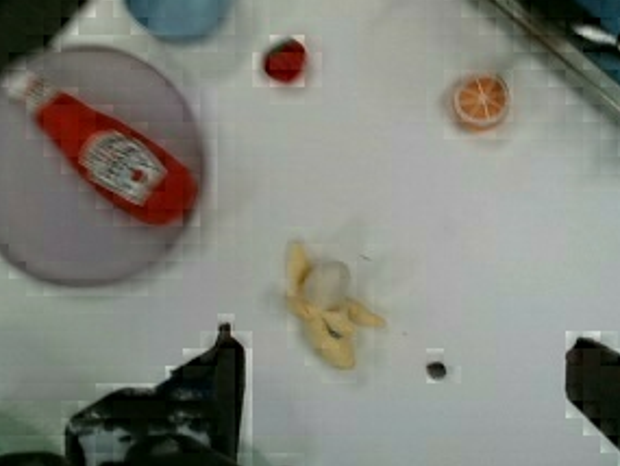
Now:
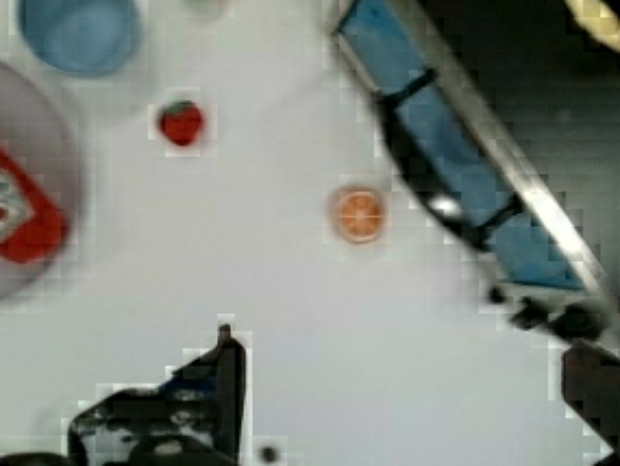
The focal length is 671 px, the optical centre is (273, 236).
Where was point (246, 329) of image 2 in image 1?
hidden
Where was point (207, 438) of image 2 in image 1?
on the gripper
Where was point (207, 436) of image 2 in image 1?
on the gripper
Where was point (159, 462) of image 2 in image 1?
on the gripper
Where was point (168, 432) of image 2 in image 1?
on the gripper
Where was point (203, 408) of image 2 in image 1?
on the gripper
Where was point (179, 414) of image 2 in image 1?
on the gripper
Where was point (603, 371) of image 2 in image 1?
on the gripper
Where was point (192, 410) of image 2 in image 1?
on the gripper
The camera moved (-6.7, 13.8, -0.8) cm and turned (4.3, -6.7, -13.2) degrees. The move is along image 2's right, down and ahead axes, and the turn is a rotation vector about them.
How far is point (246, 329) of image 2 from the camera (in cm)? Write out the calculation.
Match in image 1: hidden, so can't triangulate
Estimated depth ~ 66.0 cm
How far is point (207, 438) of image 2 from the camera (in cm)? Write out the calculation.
Match in image 1: it moves with the camera, so can't triangulate
Estimated depth ~ 11.0 cm
